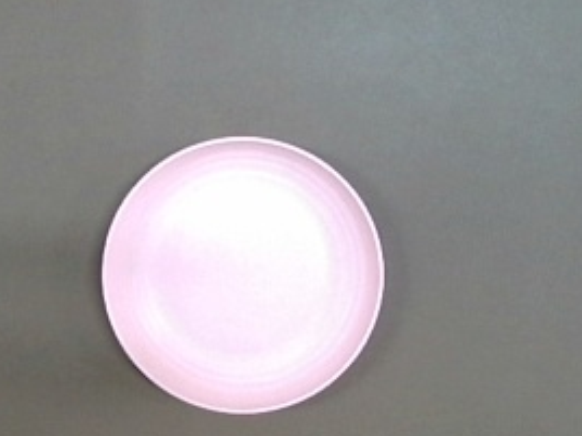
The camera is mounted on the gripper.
Would the pink plate at x=242, y=274 be more than 0.9 metres from the camera in this shot?
no
Distance of pixel x=150, y=144 from the lens, in metres?
Approximately 0.595 metres.
what's the real distance pixel x=150, y=144 to the pink plate at x=242, y=274
(in metres)
Approximately 0.113 metres.
